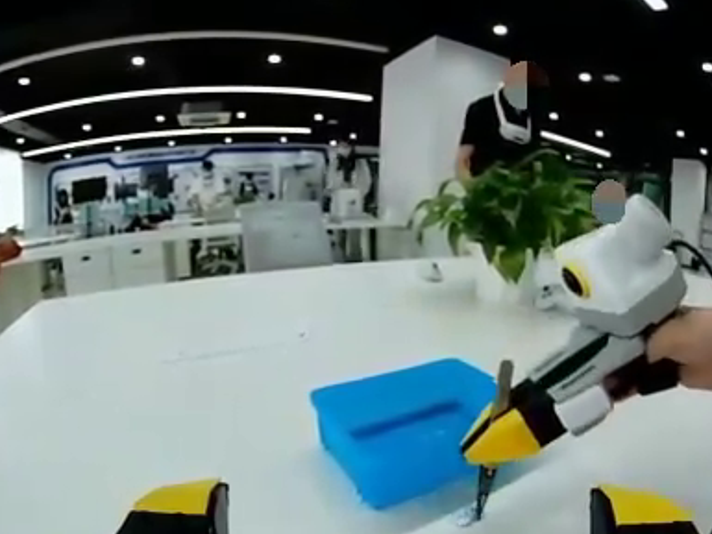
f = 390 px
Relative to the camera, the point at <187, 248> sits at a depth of 4.522 m.
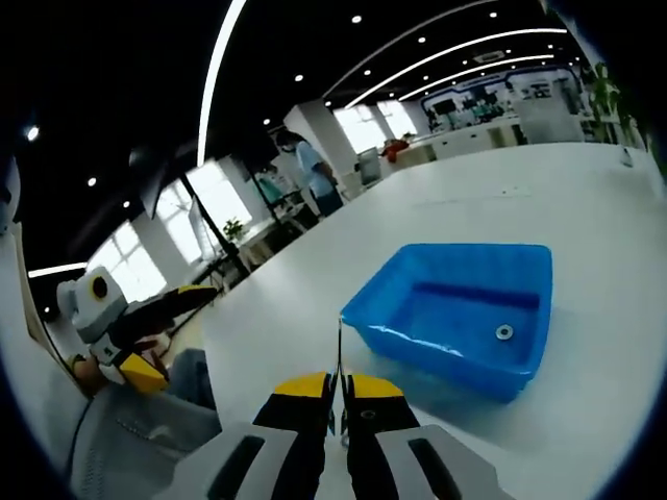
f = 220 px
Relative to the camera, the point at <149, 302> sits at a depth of 0.181 m.
